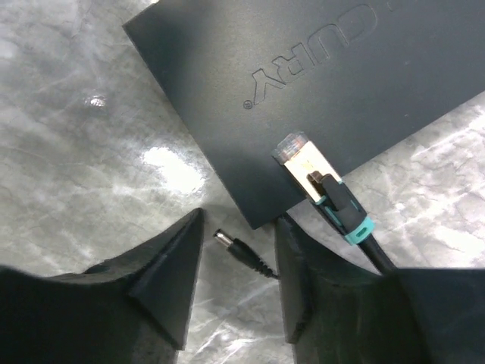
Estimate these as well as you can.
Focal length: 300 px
If you packed items into a bag while scanning the picture left to right, would the switch go in after the plug?
A. yes
B. no
A
Poking the switch so it drifts toward the plug: left or right side, as the camera sees it?
A. right
B. left
A
Suppose someone stood far beyond both objects, looking straight back toward the camera. Which would be farther from them, the plug or the switch?
A. the switch
B. the plug
A
